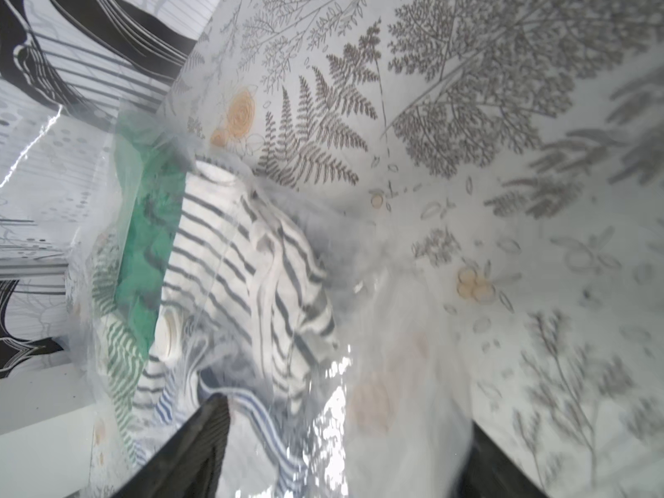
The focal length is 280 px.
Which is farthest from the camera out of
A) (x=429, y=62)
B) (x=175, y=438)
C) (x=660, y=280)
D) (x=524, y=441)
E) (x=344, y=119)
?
(x=344, y=119)

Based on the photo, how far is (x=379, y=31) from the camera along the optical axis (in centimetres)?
16.6

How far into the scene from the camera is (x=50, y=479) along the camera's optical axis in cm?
49.0

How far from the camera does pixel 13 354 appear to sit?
0.63 metres

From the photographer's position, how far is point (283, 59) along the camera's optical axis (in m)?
0.22

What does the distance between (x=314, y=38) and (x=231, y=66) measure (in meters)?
0.11

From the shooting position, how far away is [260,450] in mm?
188

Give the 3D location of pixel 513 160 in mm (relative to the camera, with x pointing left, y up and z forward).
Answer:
(-81, 37, 125)

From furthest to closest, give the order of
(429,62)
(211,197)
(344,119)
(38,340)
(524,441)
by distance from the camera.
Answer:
1. (38,340)
2. (211,197)
3. (344,119)
4. (429,62)
5. (524,441)

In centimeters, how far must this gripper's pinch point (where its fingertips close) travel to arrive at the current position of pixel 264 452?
12.7

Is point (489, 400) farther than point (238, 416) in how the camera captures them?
No

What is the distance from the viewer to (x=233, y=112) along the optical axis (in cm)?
25.8

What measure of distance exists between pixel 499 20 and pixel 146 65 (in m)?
0.40

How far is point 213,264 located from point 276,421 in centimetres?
12.4

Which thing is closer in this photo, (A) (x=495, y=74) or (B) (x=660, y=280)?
(B) (x=660, y=280)

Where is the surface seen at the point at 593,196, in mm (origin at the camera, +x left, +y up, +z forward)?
(-102, 19, 110)

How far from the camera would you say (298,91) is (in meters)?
0.21

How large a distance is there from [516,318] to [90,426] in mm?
730

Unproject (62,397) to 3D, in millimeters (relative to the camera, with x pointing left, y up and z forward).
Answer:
(505, -260, 516)

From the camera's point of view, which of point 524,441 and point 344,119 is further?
point 344,119

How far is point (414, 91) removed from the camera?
0.15 meters

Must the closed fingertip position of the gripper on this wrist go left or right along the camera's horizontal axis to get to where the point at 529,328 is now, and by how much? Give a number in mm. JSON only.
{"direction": "right", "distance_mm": 86}

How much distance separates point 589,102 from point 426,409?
5.59 inches

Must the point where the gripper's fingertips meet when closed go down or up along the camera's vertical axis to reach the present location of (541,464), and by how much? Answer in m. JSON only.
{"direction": "down", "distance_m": 0.035}

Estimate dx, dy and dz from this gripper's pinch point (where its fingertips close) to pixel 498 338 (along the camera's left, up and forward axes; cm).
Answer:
(-7.7, 1.2, 3.3)

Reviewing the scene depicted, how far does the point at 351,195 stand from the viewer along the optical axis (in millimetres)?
177

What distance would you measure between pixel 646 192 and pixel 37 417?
77.1cm
